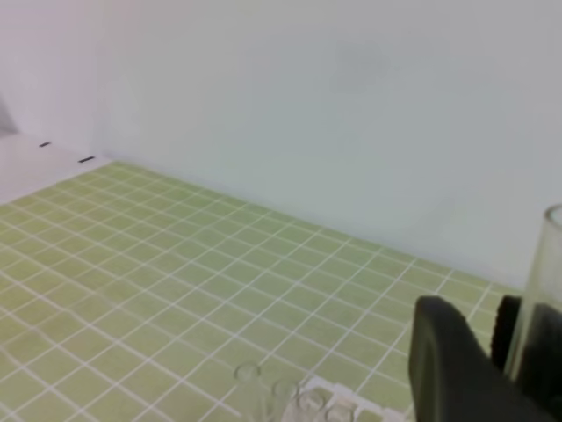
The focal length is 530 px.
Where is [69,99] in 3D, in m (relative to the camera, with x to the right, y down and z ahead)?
(-0.395, -0.247, 1.053)

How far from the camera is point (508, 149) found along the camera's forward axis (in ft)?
1.929

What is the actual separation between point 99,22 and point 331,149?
0.479m

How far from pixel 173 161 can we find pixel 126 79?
0.526 ft

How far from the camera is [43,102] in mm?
1112

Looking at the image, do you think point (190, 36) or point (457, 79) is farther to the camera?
point (190, 36)

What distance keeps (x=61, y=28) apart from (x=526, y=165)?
32.39 inches

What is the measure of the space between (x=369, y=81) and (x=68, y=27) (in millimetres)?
600

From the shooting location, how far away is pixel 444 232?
2.218 feet

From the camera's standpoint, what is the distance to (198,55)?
80.4 cm

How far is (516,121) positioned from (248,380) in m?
0.387

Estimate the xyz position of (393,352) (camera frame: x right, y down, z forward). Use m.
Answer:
(0.123, 0.128, 0.542)

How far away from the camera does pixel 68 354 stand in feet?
1.781

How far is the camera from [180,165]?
93.0cm

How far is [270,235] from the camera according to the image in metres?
0.760

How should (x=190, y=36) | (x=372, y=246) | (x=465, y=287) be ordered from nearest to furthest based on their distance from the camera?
1. (x=465, y=287)
2. (x=372, y=246)
3. (x=190, y=36)

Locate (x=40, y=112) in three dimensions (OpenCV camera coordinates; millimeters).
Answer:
(-486, -238, 1134)

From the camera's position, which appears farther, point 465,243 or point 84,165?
point 84,165

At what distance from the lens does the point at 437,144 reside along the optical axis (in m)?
0.635

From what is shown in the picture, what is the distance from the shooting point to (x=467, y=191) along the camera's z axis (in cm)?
63.6

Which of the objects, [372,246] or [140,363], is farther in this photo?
[372,246]

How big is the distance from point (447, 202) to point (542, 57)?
0.194 metres

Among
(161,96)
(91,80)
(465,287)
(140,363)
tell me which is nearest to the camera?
(140,363)
